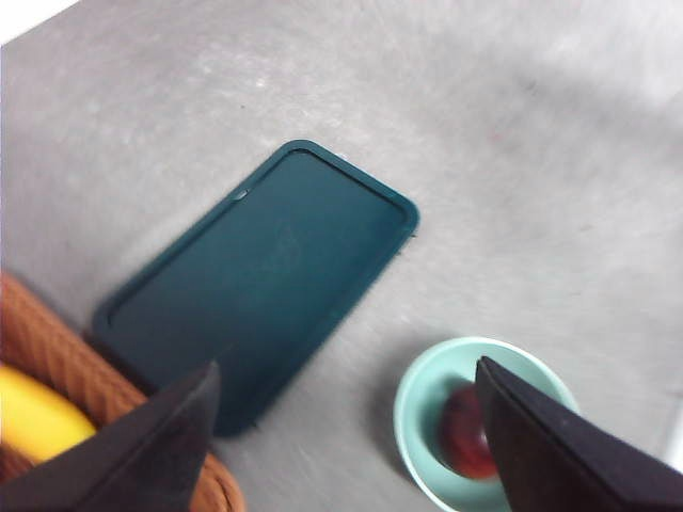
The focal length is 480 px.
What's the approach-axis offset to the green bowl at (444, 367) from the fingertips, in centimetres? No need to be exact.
That'd be 21 cm.
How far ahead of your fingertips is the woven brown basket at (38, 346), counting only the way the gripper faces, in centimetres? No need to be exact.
19 cm from the fingertips.
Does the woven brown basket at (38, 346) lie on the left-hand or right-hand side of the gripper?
For the woven brown basket at (38, 346), it's left.
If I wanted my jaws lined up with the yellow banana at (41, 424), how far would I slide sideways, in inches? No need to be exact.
About 8 in to the left, I think.
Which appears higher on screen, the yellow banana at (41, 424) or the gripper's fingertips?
In the 2D image, the gripper's fingertips appear higher than the yellow banana at (41, 424).
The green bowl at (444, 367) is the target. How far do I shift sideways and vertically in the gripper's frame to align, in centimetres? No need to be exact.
The gripper should go 7 cm to the right and 14 cm down.
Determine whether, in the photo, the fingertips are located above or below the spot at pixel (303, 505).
In the photo, the fingertips are above the spot at pixel (303, 505).
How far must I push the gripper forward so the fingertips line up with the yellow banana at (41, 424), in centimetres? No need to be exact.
That'd be 15 cm.
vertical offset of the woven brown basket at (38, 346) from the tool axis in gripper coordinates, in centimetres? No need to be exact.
The gripper should go 11 cm down.
